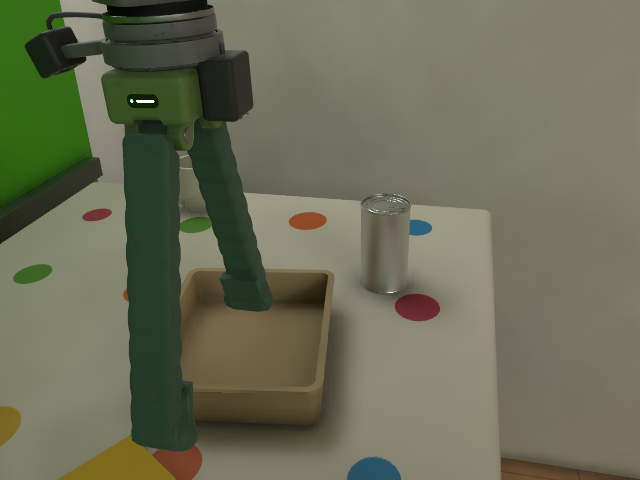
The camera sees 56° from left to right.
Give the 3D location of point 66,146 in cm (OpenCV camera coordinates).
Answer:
(-51.4, -19.0, 121.1)

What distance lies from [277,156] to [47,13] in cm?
53.5

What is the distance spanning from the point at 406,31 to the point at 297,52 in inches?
9.00

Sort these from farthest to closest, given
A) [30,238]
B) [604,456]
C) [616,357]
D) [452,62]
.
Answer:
[604,456], [616,357], [452,62], [30,238]

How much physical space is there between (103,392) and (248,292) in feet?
0.832

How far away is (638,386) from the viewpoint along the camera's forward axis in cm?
141.7

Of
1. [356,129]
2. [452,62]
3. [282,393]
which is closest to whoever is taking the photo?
[282,393]

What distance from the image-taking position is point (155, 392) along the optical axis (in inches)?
14.27

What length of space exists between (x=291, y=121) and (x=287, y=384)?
79.5cm

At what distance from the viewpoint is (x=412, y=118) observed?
125.1cm

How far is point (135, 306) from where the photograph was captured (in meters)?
0.356

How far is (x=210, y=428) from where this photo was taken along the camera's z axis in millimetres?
593

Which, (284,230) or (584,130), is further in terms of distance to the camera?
(584,130)

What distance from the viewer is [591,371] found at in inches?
56.24

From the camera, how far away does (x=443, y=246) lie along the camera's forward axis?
917mm

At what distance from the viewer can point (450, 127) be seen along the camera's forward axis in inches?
48.85

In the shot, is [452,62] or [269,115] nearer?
[452,62]

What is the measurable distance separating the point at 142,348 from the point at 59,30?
20.5 centimetres

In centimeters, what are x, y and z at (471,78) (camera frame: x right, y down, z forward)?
(30.1, -32.1, 118.7)

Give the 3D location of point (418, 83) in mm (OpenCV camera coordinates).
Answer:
(201, -319, 1215)

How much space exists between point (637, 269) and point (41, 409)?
1185 mm

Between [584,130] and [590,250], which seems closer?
[584,130]

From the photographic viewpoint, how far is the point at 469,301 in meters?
0.781
